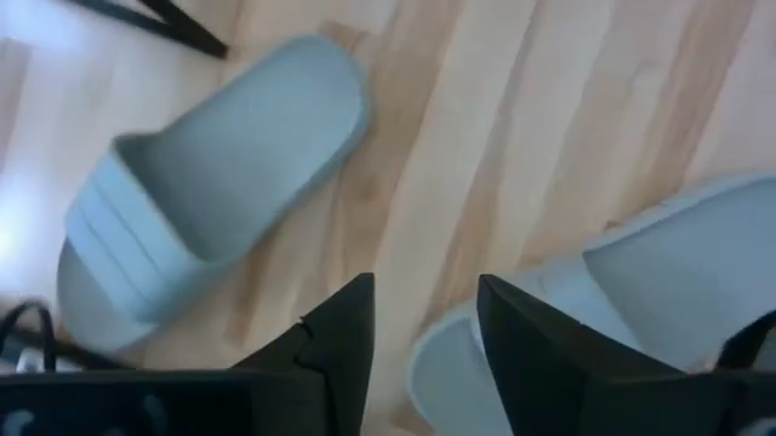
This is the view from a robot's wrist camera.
Operator: Do I correct left or right to get aligned with the light grey slide at (x=192, y=187)? Format: JSON
Robot: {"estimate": "left"}
Operator: Estimate how much forward motion is left before the fingertips draw level with the light grey slide at (x=192, y=187). Use meters. Roughly is fine. Format: JSON
Robot: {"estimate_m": 0.14}
